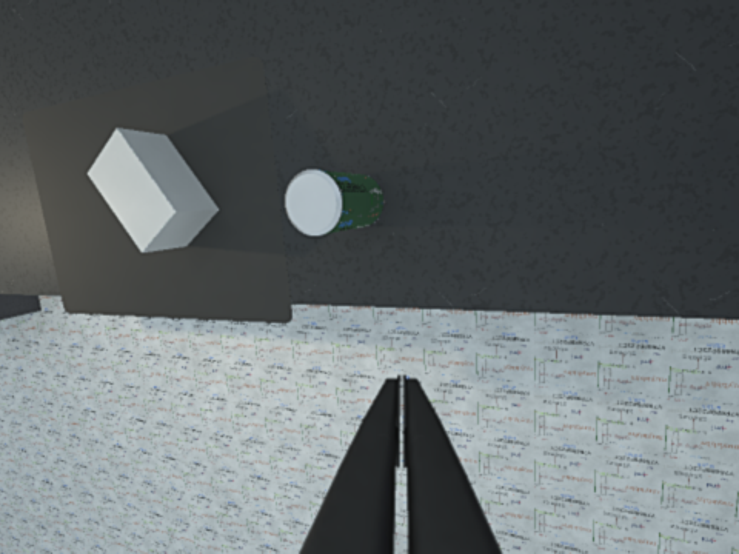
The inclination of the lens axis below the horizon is 64 deg.
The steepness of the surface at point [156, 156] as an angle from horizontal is 90 deg.
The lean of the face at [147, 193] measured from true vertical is 90 deg.
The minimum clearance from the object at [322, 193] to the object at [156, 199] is 19.9 centimetres.
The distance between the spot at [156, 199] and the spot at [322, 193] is 28.1 centimetres.
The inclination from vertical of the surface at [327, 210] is 89 deg.
